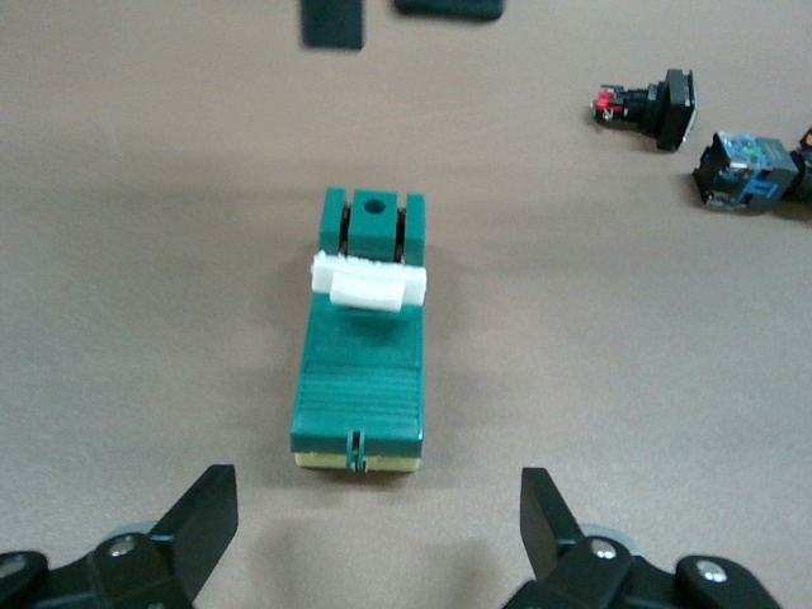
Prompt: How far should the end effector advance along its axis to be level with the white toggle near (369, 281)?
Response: 1.5 centimetres

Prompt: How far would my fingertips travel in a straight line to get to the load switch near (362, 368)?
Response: 4.3 centimetres

